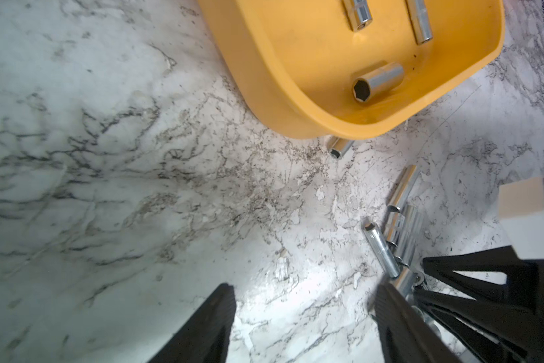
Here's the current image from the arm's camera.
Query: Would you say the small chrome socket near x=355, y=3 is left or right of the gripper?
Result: Right
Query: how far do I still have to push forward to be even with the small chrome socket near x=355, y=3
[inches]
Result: 6 in
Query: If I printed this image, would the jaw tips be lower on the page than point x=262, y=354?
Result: No
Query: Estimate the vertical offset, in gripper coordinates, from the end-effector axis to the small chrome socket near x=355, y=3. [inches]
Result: Up: 5 in
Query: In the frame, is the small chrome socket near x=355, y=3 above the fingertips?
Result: Yes
